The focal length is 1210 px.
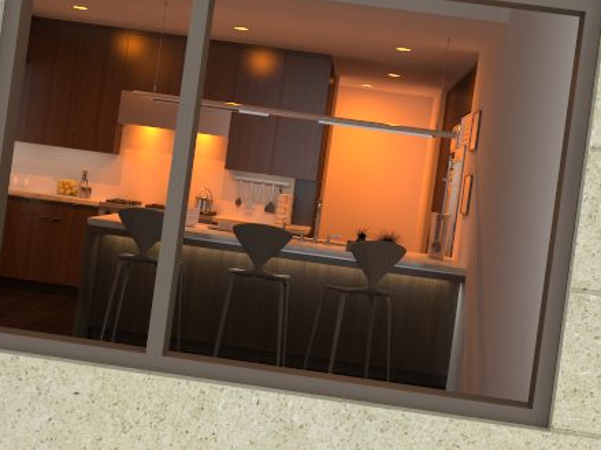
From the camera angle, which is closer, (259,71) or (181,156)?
(181,156)

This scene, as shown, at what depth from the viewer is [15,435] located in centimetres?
473

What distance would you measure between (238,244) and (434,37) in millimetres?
2217

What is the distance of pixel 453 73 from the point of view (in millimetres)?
11752

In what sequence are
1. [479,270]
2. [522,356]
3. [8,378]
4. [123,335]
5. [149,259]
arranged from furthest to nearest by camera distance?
1. [123,335]
2. [149,259]
3. [479,270]
4. [522,356]
5. [8,378]

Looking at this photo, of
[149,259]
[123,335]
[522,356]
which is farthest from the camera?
[123,335]

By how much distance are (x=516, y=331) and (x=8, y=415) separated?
7.94 feet

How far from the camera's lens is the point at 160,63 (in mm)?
11594

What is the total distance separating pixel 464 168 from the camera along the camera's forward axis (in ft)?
31.9

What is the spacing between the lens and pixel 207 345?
357 inches

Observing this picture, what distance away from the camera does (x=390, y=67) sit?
12045 mm

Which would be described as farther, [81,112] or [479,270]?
[81,112]

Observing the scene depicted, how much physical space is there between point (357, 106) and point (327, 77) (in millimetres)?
3848

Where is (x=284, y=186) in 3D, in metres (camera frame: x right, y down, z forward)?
(-0.16, -0.38, 11.89)

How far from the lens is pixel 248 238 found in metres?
8.45

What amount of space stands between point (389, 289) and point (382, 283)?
0.21ft

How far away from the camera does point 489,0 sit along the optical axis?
4661 millimetres

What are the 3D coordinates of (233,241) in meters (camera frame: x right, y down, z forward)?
(-0.48, 0.12, 8.63)

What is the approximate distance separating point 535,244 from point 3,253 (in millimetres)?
6985

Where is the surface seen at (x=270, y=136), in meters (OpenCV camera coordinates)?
(-0.29, -0.85, 11.57)

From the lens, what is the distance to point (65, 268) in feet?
37.3

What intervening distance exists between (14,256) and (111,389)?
6965 millimetres

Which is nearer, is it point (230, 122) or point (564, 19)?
point (564, 19)
